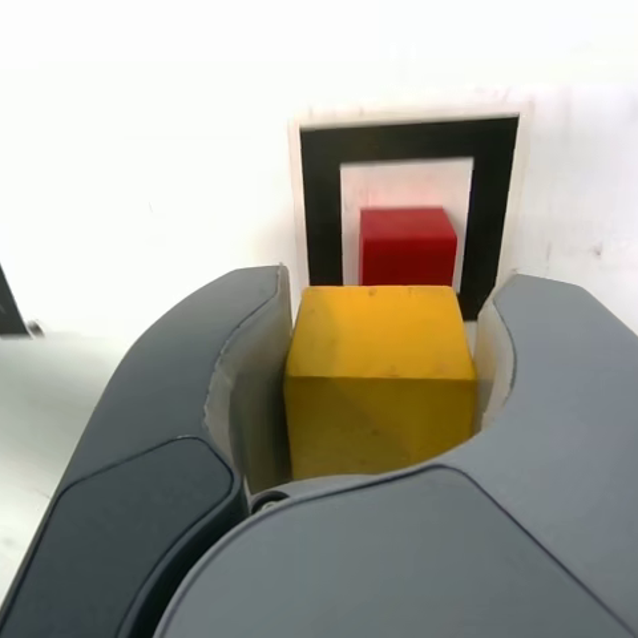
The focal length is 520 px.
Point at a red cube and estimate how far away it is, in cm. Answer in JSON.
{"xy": [407, 245], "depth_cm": 22.1}
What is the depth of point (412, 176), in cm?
24.5
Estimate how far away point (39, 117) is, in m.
0.243
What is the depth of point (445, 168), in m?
0.242
